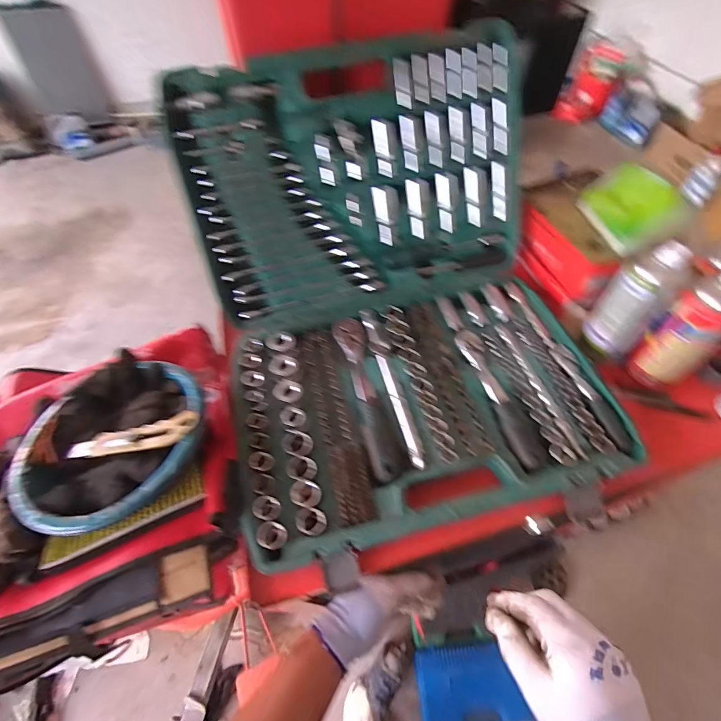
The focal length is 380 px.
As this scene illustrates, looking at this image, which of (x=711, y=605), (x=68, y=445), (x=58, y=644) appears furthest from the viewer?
(x=711, y=605)

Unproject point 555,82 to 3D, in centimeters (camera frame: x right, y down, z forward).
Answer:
(34.4, -48.8, 66.4)

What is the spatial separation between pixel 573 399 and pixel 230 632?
4.099 feet

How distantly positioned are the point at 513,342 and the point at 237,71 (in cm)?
49.4

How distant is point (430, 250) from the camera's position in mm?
584

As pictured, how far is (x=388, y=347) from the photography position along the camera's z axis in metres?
0.535

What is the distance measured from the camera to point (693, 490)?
135.6 cm

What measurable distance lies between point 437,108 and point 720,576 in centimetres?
174.8

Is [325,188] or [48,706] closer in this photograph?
[325,188]

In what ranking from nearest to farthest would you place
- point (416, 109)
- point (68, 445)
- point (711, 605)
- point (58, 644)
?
1. point (58, 644)
2. point (68, 445)
3. point (416, 109)
4. point (711, 605)

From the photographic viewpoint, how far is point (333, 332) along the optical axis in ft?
1.823

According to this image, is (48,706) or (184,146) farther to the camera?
(48,706)

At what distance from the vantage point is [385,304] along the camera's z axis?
576 millimetres

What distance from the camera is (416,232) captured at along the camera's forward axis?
568 millimetres

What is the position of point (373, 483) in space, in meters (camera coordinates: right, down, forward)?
(0.015, 0.139, 0.428)

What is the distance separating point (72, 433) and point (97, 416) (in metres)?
0.031

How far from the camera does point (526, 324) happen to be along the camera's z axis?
1.818 feet

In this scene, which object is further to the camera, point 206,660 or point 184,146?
point 206,660

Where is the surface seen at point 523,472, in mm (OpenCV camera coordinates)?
(181, 125, 421)

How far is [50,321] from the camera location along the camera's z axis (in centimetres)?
221.8

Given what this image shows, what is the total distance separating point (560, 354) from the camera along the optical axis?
516mm

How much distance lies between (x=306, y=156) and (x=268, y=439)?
1.213 feet

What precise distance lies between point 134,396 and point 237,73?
1.373 feet
